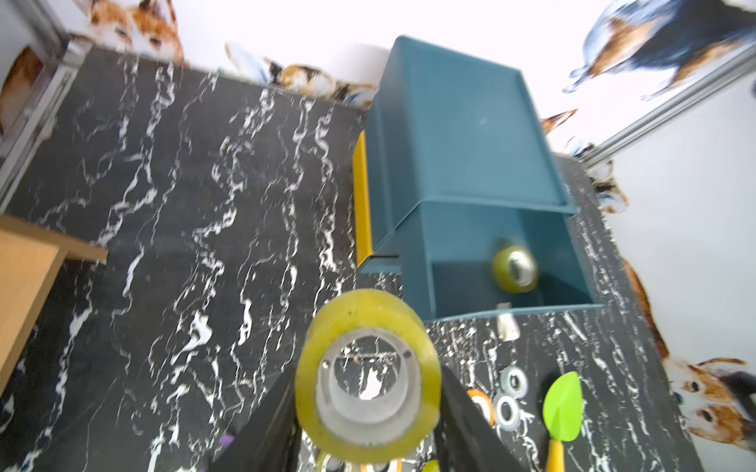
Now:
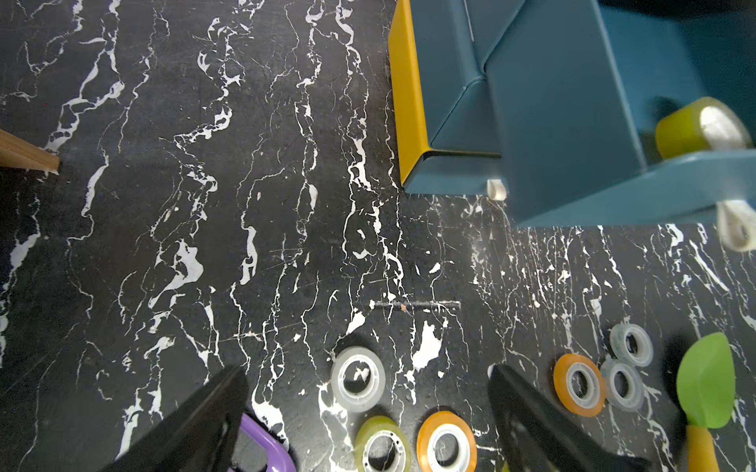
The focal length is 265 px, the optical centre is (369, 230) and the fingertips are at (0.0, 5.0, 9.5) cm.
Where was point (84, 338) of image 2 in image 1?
[123, 388]
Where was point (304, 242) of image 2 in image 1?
[285, 311]
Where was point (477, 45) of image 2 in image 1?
[393, 214]
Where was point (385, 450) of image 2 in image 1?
[337, 465]
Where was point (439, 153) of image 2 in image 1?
[380, 256]
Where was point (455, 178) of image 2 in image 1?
[393, 266]
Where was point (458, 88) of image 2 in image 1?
[385, 232]
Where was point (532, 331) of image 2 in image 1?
[446, 374]
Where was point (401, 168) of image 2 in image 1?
[358, 254]
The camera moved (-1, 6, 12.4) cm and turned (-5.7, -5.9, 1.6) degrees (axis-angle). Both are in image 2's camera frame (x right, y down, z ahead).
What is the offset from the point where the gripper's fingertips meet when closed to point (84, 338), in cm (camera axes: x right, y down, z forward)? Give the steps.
Same point in image 1: (123, 388)
Lens distortion: small
With the camera's turn undone = (123, 388) rotated by (5.7, 5.9, -1.6) degrees = (183, 349)
Parallax in x = 183 - 84 = 99 px
Pixels from centre = 183 - 369 = -186 px
Depth = (focal length * move right - pixels from centre * move ahead) / parallax = (265 * (-1) - (-186) * 12.4) / 99 = (-265 - (-2306.4)) / 99 = 2041.4 / 99 = 20.6 cm
Right of the camera ≈ -22.2 cm
Down from the camera ≈ 7.9 cm
Offset = (right, down, depth) - fingertips = (-22.2, 7.9, 20.6) - (0.0, 5.0, 9.5) = (-22.2, 2.9, 11.1) cm
Between the fingers? no
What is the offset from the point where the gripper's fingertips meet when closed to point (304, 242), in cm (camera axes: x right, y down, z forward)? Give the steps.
Same point in image 1: (285, 311)
Lens distortion: small, but non-square pixels can throw off triangulation
Depth ≈ 26.2 cm
Right of the camera = (x - centre x) * depth / focal length = (304 - 369) * 26.2 / 265 = -6.4 cm
Down from the camera = (y - centre y) * depth / focal length = (242 - 230) * 26.2 / 265 = 1.2 cm
Offset = (right, down, depth) - fingertips = (-6.4, 1.2, 26.2) - (0.0, 5.0, 9.5) = (-6.4, -3.8, 16.7) cm
Between the fingers? no
